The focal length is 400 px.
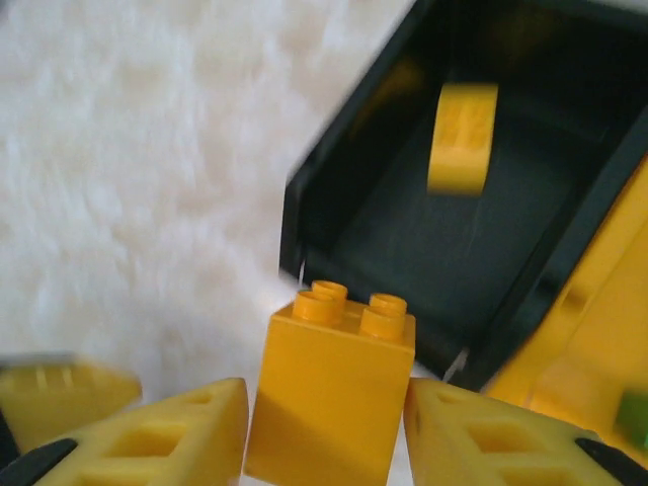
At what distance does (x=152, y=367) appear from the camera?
0.887 ft

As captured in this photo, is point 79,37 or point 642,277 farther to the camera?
point 79,37

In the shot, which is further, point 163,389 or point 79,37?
point 79,37

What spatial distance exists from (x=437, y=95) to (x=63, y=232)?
1.005ft

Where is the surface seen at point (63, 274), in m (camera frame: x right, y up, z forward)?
(-0.206, -0.022, 0.311)

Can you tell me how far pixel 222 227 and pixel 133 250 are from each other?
0.247 feet

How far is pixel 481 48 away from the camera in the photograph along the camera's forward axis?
0.223 meters

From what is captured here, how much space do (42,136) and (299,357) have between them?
39.0cm

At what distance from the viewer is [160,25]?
349mm

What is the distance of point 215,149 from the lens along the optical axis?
30.0 centimetres

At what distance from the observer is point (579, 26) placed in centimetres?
17.6

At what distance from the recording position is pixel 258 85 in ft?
0.995

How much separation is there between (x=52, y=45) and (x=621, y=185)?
1.565 ft

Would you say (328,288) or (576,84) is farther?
(576,84)

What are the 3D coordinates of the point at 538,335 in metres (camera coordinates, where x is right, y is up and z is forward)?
(0.077, -0.032, 0.143)

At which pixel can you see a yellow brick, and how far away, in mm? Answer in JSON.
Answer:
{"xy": [332, 375], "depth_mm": 85}

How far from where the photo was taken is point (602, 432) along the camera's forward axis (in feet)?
0.619

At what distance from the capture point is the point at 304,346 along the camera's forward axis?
8.5 centimetres
